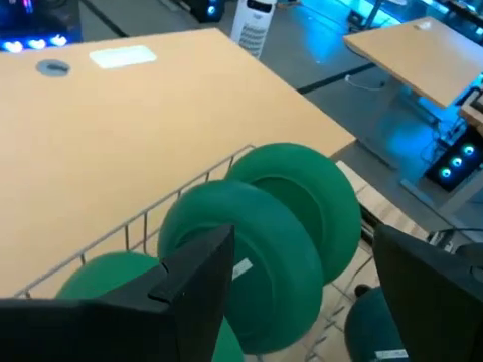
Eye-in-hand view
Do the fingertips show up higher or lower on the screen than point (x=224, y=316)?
higher
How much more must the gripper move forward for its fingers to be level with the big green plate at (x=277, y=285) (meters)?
0.217
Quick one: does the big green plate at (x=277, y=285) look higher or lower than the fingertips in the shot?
lower
